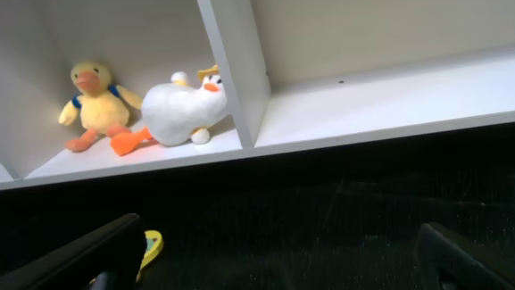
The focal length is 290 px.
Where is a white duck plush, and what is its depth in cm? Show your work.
Location: (183, 110)
Edge pixels: (162, 84), (173, 144)
Size in pixels = sqrt((173 - 162)**2 + (144 - 84)**2) = 61 px
Real size ~ 7.4 cm
Distance = focal length * real size / size in pixels = 290 * 7.4 / 61 = 35.2 cm
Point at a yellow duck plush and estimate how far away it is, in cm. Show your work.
Location: (98, 103)
Edge pixels: (91, 145), (110, 73)
Size in pixels = sqrt((110 - 91)**2 + (145 - 73)**2) = 74 px
Real size ~ 11.2 cm
Distance = focal length * real size / size in pixels = 290 * 11.2 / 74 = 43.9 cm
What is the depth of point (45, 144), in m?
0.406
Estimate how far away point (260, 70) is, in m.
0.409
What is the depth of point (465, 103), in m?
0.310
